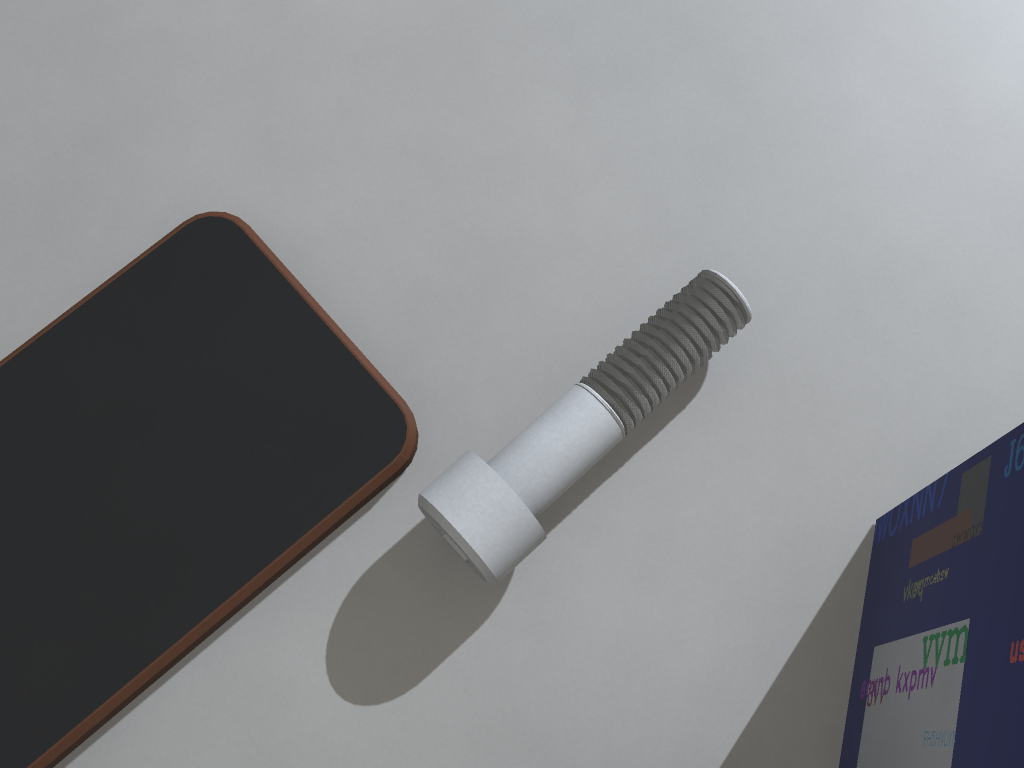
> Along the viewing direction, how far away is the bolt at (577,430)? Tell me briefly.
254 millimetres.
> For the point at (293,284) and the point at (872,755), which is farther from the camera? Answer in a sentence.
The point at (293,284) is further.
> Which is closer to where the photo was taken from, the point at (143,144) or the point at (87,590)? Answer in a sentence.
Pretty sure it's the point at (87,590).
